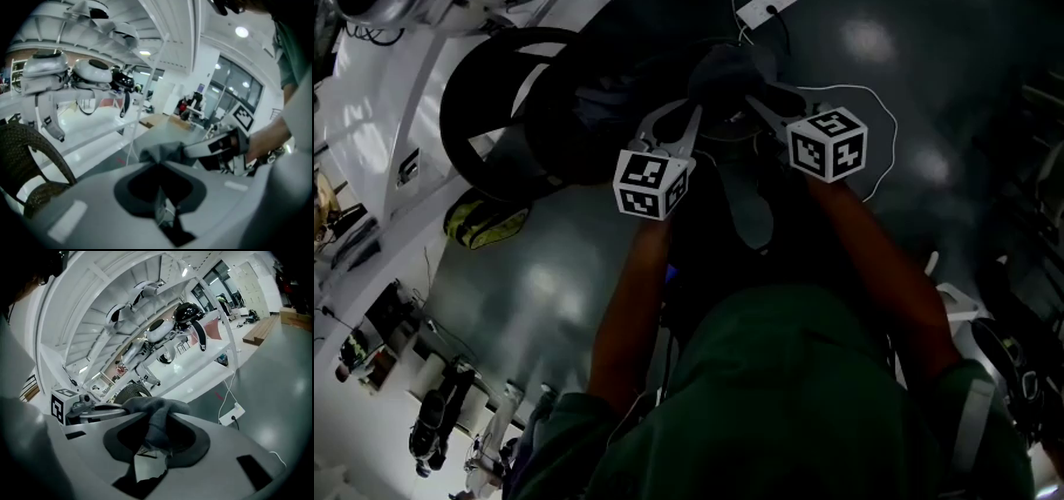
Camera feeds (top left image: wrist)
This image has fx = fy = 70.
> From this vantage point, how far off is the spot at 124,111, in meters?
0.675 meters
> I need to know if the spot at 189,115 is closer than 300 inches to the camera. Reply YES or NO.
YES
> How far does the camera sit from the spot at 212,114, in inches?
135.3 inches
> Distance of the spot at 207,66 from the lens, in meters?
2.658 meters
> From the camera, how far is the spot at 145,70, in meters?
4.153 meters
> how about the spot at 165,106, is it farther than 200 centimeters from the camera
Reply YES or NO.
YES
